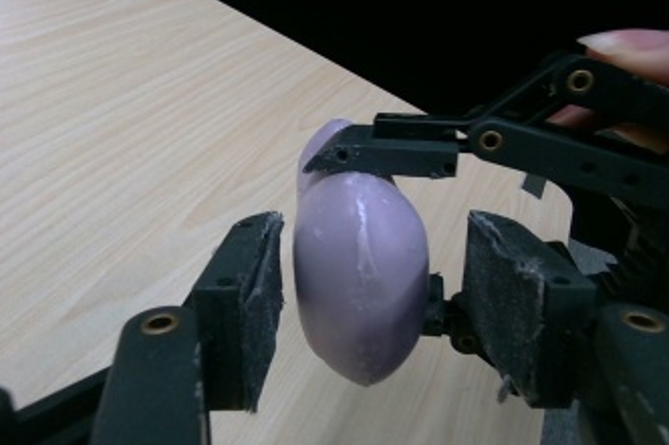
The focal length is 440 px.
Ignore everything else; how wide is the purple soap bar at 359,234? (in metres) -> Measured across, the purple soap bar at 359,234 comes to 0.032 metres.
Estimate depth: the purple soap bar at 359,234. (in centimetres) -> The purple soap bar at 359,234 sits 9.7 centimetres from the camera.
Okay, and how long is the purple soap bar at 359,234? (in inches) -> Along its longest axis, the purple soap bar at 359,234 measures 2.0 inches.
